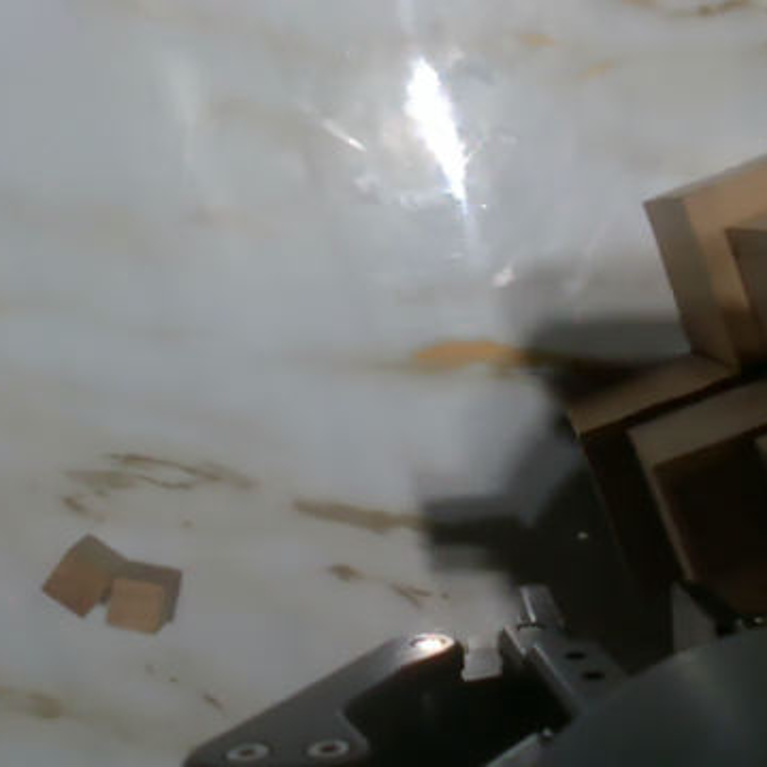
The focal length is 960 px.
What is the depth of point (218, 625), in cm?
38.1
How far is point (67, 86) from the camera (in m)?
0.349
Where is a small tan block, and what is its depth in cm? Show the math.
Location: (86, 572)
Opposite edges: (63, 559), (108, 592)
Size in pixels = √((108 − 63)² + (592 − 559)²) = 56 px
True size ≈ 2.1 cm
Depth = focal length × true size ÷ size in pixels = 960 × 2.1 ÷ 56 = 36.0 cm
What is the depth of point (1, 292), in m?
0.362
